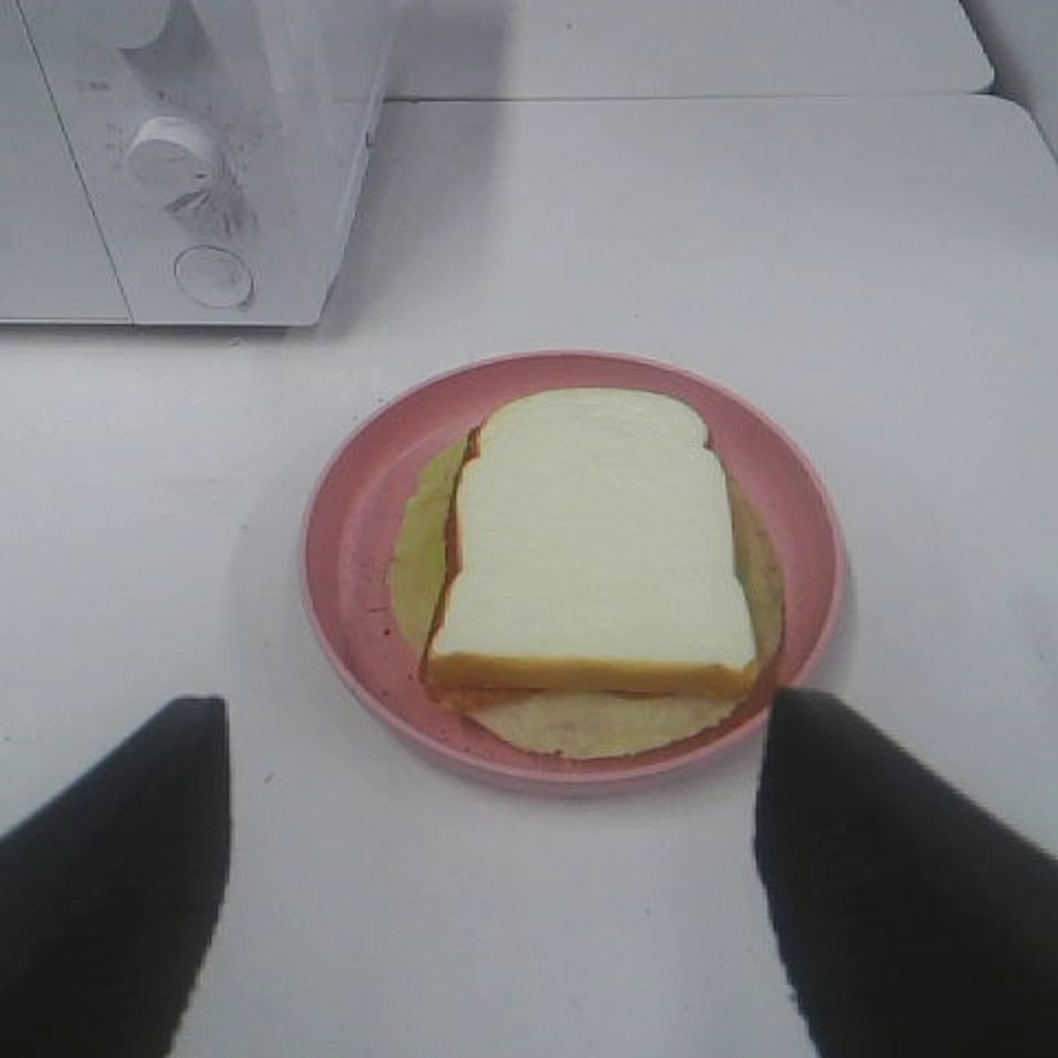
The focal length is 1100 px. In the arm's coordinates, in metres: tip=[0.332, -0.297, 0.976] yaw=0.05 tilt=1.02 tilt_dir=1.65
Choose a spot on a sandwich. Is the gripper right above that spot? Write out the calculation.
Sandwich: pixel (591, 538)
Spot straight below the gripper: below the image
Error right in the image ≈ 0.033 m
Error up in the image ≈ 0.180 m
Image right, in the arm's axes = (cos(yaw), sin(yaw)) = (cos(0.05), sin(0.05)) = (0.999, 0.050)
Image up, in the arm's axes = (-sin(yaw), cos(yaw)) = (-0.050, 0.999)
Move = error right × image right + error up × image up = 0.033 × (0.999, 0.050) + 0.180 × (-0.050, 0.999) = (0.024, 0.181) m
Target = tip + move = (0.332, -0.297) + (0.024, 0.181) = (0.356, -0.116) m
Distance to move = √(0.024² + 0.181²) = 0.183 m
Lined up (within 0.02 m)? 0.183 ≥ 0.02, so no
